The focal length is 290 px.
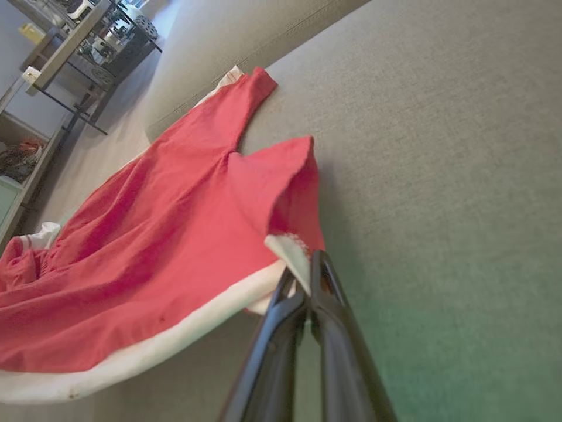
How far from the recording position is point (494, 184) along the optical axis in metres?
0.14

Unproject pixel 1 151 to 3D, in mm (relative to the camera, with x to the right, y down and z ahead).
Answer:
(-2116, -449, 2318)

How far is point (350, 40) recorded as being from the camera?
27.9cm

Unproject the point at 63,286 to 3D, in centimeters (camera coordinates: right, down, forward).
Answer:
(-17.1, 6.0, 23.4)

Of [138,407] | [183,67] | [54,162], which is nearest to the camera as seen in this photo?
[138,407]

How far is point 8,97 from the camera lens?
7.322 ft

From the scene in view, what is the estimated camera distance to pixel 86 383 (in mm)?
157

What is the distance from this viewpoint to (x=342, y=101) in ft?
0.77

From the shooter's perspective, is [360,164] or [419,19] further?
[419,19]

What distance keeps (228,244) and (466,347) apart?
0.449ft

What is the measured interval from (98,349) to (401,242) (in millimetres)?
184

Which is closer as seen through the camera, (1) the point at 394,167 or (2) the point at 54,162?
(1) the point at 394,167

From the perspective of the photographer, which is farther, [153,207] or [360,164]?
[153,207]

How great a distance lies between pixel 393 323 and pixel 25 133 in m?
3.00

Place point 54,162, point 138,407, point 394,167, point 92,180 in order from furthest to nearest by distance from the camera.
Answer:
point 54,162, point 92,180, point 138,407, point 394,167

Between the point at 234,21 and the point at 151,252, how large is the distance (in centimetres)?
51.8

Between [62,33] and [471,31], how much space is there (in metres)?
3.45

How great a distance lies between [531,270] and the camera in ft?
0.38

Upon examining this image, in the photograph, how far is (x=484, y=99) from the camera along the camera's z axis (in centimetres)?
16.6

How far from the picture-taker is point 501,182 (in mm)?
139

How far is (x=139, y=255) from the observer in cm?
21.9

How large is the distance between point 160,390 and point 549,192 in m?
0.26

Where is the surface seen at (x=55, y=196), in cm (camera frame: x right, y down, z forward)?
(-161.5, -9.9, 218.5)
